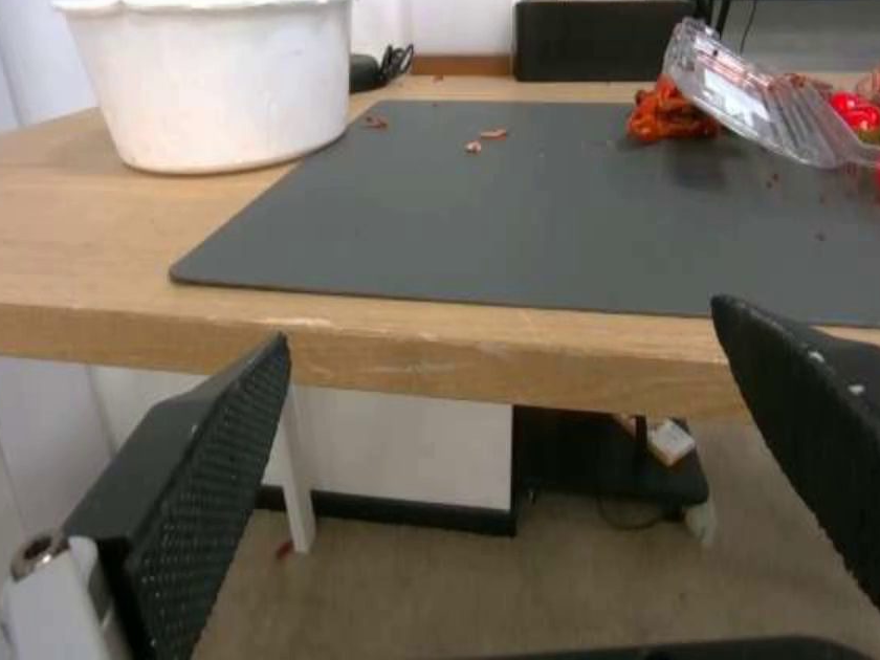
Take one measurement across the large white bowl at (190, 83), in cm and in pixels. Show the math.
Actual span ≈ 19.5 cm
Endpoints: (94, 88), (349, 77)
Span in the image = sqrt((349 - 94)^2 + (88 - 77)^2) = 255 px
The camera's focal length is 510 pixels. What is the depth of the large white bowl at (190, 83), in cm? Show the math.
Depth = focal length * actual span / span in the image = 510 * 19.5 / 255 = 39.0 cm
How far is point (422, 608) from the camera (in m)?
1.014
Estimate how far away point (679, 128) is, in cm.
43.3
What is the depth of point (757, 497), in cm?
119.9
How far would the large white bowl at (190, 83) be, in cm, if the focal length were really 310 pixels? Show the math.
Depth = focal length * actual span / span in the image = 310 * 19.5 / 255 = 23.7 cm
